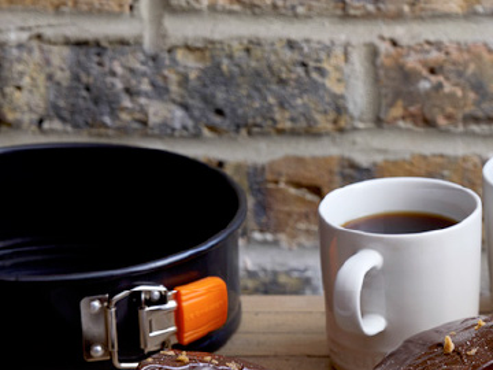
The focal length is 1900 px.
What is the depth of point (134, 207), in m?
1.22
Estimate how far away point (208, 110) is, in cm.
129.6
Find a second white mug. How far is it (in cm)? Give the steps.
Location: (395, 266)
Edges: (334, 366), (447, 181)
Size in the image = √((447 − 334)² + (366 − 181)²) = 217 px
Actual size ≈ 12.2 cm
Distance = focal length × actual size / size in the image = 1900 × 12.2 / 217 = 106.8 cm
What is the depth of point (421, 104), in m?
1.28
